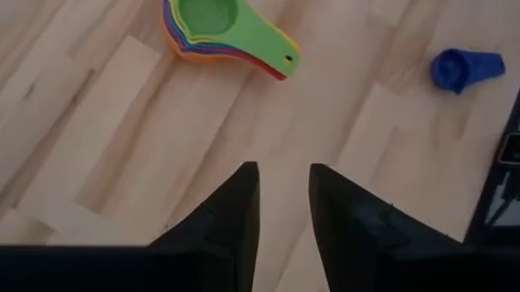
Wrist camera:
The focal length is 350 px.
Prompt: Estimate the left/right move needed to align the gripper with the blue cup at [461, 67]. Measure in centimetres.
Response: 24.8 centimeters right.

Prompt: What forward advance puts the fingertips level with the blue cup at [461, 67] in centimetres?
Response: 34.5 centimeters.

